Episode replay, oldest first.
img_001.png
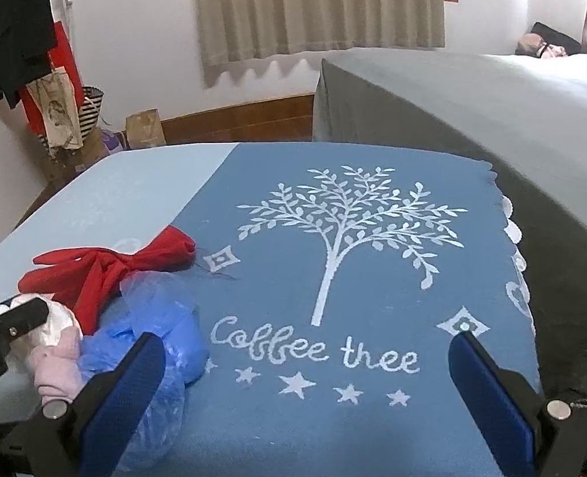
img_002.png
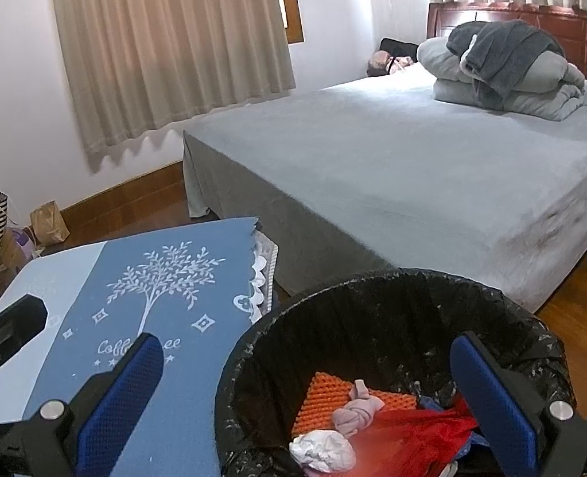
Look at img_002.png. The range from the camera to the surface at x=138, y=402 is 9.2 cm.
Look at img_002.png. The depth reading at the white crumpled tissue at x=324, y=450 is 34.8 cm.
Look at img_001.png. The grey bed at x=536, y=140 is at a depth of 54.2 cm.
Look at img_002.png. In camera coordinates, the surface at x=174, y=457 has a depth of 27.7 cm.
